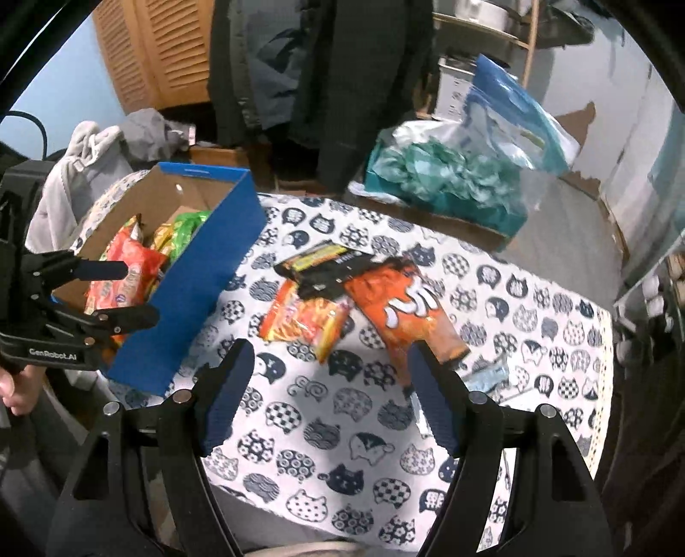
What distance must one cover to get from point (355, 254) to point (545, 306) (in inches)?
11.98

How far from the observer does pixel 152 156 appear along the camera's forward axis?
0.71m

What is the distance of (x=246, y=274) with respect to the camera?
356mm

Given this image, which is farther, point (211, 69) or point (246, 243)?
point (211, 69)

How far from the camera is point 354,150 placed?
45.1 cm

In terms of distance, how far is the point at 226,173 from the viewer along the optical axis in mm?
332

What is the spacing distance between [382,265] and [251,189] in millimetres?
204

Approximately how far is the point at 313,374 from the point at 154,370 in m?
0.19

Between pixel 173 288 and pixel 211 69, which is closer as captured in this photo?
pixel 173 288

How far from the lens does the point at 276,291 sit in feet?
1.08

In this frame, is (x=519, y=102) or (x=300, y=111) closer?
(x=519, y=102)

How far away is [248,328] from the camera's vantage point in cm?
30.4

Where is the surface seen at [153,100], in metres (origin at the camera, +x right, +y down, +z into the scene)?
(-0.700, -0.695, 0.687)

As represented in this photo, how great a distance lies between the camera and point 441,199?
45.0 centimetres

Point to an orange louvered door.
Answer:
(163, 47)

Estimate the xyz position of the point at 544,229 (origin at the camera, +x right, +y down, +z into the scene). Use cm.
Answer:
(93.7, -20.8, 86.8)

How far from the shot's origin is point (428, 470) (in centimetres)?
21.8

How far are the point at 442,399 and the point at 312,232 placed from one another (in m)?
0.33
